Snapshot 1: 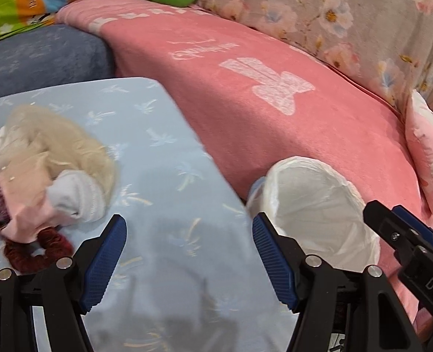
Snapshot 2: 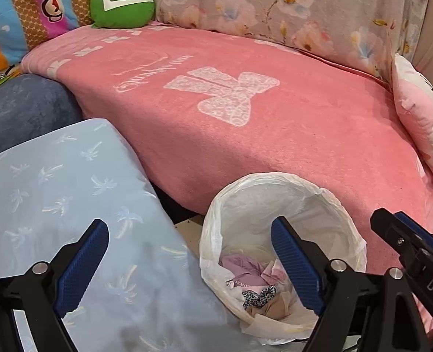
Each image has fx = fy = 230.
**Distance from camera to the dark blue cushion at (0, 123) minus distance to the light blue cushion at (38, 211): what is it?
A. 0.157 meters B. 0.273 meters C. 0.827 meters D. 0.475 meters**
A.

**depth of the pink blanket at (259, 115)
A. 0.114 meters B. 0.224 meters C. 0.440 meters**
C.

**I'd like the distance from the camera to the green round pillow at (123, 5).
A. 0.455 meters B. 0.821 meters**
B.

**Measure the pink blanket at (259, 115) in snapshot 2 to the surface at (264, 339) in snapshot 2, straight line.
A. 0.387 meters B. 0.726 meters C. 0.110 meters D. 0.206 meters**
A.

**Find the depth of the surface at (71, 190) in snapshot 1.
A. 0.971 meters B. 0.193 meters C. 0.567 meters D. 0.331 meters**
B.

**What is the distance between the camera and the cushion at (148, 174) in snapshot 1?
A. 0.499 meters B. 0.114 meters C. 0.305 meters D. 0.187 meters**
C.

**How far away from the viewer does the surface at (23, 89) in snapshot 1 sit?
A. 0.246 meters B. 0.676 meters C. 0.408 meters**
C.

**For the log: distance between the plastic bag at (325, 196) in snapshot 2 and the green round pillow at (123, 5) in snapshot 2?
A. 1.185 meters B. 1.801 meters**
A.

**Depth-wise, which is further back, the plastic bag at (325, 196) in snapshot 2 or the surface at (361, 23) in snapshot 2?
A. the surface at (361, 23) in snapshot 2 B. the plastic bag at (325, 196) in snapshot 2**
A.

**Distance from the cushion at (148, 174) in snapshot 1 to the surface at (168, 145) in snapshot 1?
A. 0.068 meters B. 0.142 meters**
A.

